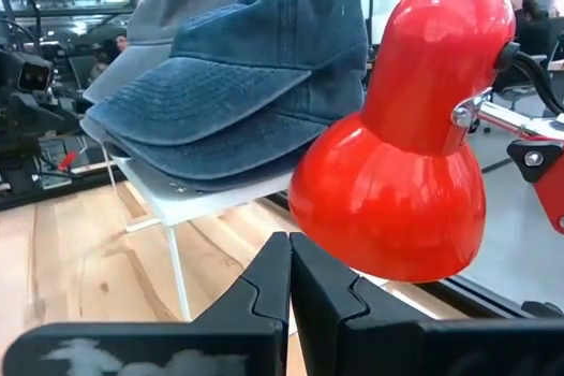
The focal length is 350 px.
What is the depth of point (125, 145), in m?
0.210
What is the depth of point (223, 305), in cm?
6.3
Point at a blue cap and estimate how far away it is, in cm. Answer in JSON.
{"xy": [232, 97], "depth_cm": 22.2}
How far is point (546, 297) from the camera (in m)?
1.469
